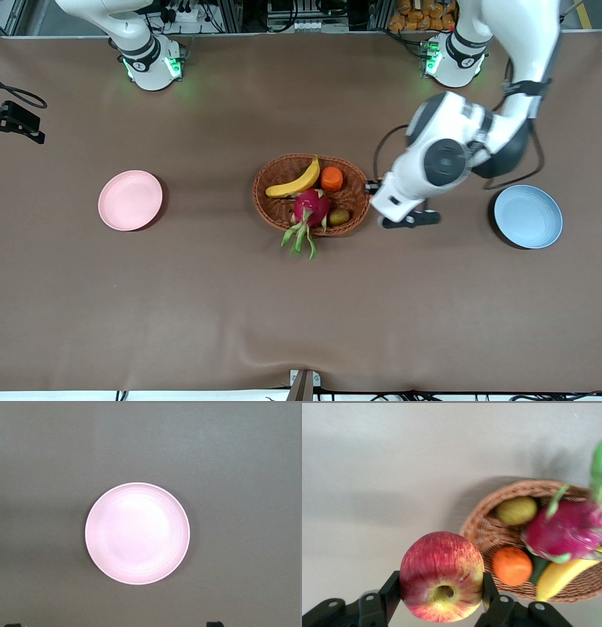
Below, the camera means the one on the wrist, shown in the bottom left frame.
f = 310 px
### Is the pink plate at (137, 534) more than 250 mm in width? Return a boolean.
false

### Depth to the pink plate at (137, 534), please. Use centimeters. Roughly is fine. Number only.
60

